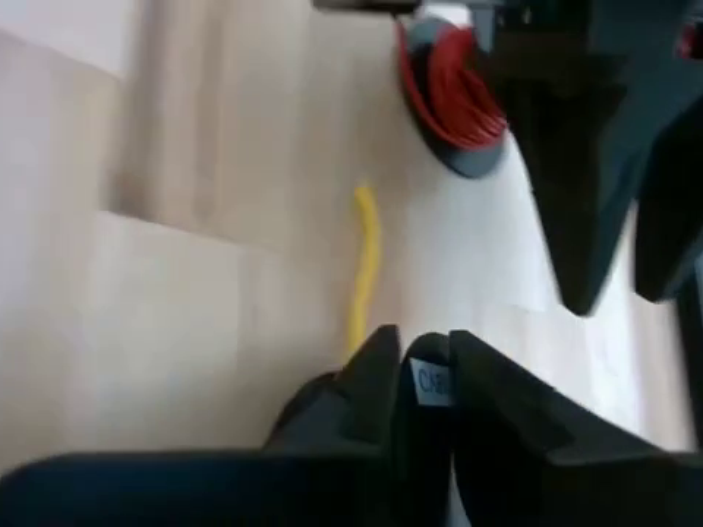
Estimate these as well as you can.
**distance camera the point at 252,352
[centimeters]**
Close to 11.0 centimeters.

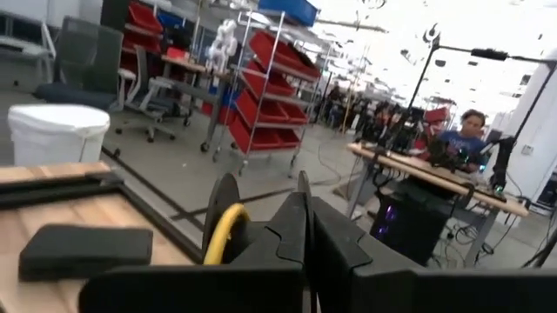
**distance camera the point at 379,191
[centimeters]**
Close to 248.5 centimeters.

